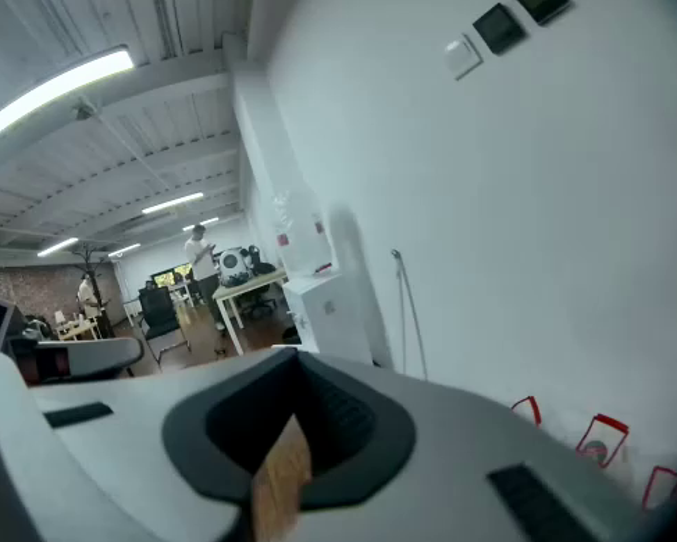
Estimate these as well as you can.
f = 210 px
Q1. Guess how far the surface at (x=209, y=211) is from the lens. Report lengths in feet. Number only.
A1. 12.4

Q2. Please tell me the depth of the surface at (x=238, y=278) as seen from the camera. Report lengths in feet. Number only.
A2. 7.5

Q3. Is the surface at (x=171, y=343) less than 15ft from the camera? Return a boolean.
A3. True

Q4. Camera distance of the surface at (x=214, y=145), in feet? Number only.
A4. 8.4

Q5. depth of the surface at (x=356, y=239)
Report lengths in feet. Number only.
A5. 3.7

Q6. Can you tell how far the surface at (x=426, y=362) is from the camera, in feet? Number only.
A6. 3.2

